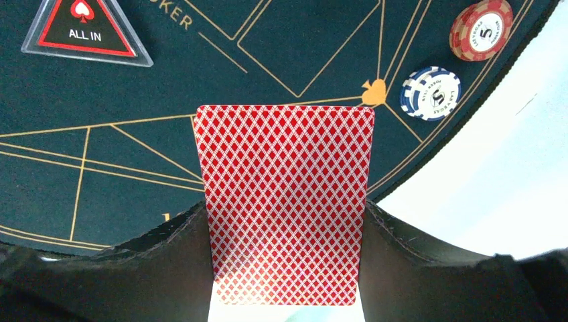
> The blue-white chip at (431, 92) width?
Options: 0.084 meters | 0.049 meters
0.049 meters
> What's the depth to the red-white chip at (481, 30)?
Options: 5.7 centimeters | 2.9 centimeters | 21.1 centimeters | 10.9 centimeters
21.1 centimeters
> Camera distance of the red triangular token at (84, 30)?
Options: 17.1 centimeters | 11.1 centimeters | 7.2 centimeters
17.1 centimeters
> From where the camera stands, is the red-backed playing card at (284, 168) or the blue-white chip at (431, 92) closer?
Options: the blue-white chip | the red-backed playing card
the red-backed playing card
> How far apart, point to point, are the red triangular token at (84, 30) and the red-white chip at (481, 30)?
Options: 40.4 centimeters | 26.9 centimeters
26.9 centimeters
